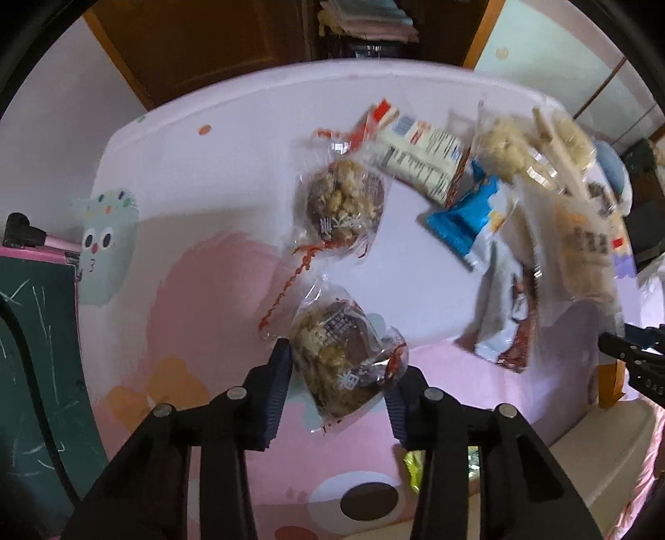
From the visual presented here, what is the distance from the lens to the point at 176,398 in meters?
0.138

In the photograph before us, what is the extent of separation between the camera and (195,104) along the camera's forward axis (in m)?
0.183

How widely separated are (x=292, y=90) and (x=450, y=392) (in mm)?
269

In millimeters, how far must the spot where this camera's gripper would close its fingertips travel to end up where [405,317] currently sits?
50

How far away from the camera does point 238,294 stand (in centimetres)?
15.0

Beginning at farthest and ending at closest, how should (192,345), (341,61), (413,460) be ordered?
1. (341,61)
2. (192,345)
3. (413,460)

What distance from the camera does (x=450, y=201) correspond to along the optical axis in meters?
0.150

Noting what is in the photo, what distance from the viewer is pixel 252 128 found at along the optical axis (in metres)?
0.173

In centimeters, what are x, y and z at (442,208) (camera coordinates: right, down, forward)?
(7.7, -5.0, 15.9)

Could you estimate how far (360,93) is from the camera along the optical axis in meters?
0.180

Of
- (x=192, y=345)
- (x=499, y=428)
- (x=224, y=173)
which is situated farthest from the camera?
(x=224, y=173)

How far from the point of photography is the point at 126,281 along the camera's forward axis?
153 mm

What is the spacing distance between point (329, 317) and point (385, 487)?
0.128 meters

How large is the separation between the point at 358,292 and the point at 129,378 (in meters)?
0.183

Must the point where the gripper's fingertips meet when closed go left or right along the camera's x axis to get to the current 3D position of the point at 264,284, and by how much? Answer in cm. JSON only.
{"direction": "left", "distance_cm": 4.0}

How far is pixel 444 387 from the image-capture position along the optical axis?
0.457 feet

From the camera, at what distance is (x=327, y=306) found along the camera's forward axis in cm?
11.9

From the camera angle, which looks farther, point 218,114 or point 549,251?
point 218,114

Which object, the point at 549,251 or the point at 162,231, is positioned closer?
the point at 549,251

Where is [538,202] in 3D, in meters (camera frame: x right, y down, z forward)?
(0.149, -0.057, 0.131)

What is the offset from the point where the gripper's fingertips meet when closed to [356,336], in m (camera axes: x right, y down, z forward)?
(0.011, -0.012, -0.027)

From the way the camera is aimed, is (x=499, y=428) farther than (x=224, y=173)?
No

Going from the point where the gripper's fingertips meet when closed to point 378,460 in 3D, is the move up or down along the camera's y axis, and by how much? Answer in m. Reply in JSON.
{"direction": "down", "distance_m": 0.079}

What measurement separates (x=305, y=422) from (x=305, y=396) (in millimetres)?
17

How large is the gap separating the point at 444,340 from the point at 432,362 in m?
0.015

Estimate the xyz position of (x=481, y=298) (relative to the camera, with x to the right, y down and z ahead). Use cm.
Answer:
(10.0, 1.1, 14.8)

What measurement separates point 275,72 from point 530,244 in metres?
0.279
